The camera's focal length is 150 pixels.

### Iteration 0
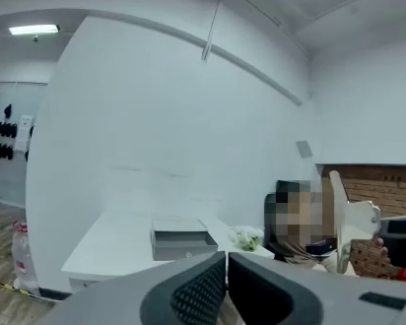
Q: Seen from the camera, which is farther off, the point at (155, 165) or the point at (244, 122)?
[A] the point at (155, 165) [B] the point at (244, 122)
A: B
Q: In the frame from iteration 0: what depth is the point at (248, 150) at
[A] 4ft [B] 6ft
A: A

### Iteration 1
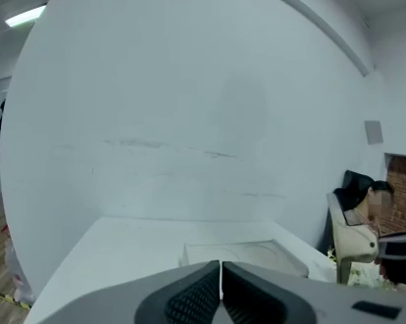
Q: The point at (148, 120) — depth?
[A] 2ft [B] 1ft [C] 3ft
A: A
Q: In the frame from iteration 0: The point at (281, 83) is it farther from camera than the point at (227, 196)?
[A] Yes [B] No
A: A
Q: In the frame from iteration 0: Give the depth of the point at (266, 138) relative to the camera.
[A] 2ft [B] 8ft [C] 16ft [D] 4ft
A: D
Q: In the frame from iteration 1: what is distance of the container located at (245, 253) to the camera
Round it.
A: 1ft.
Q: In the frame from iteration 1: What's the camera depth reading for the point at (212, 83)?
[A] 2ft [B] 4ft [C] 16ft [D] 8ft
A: A
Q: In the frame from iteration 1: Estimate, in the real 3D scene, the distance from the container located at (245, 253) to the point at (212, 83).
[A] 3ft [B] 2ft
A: B
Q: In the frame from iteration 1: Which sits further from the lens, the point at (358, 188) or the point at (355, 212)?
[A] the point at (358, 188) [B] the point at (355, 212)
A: A
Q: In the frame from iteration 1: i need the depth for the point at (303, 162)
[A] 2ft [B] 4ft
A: A
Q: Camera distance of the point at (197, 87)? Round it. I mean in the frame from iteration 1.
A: 2ft.
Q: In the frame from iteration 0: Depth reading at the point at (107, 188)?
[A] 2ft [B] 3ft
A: B
